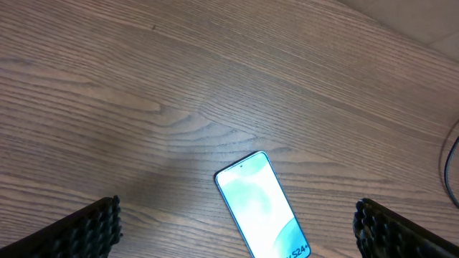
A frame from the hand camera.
**What's the remaining forward stroke to the phone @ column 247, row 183, in m?**
0.166 m

**From the wrist camera view, is the phone on the gripper's left side? Answer yes or no.**
no

